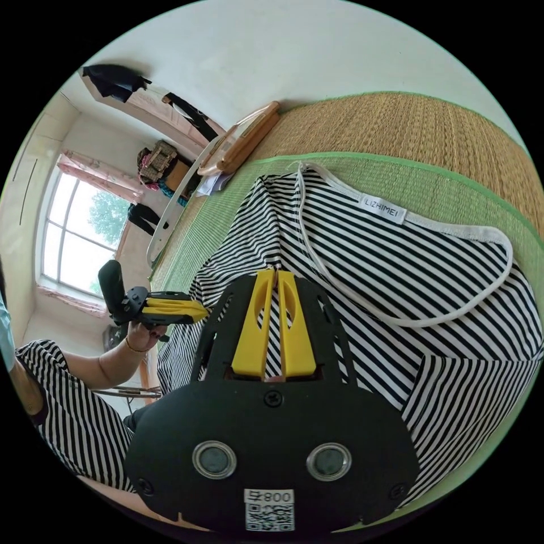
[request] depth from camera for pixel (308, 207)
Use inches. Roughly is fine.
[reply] I'd estimate 10 in.
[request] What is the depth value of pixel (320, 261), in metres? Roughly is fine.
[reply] Maybe 0.21 m.
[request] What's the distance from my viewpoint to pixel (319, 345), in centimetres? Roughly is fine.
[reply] 7 cm.
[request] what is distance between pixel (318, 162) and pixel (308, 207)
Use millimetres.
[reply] Around 121 mm, point to point.
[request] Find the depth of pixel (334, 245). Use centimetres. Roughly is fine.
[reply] Pixel (334, 245) sits about 21 cm away.
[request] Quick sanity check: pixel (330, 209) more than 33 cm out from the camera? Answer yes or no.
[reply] no
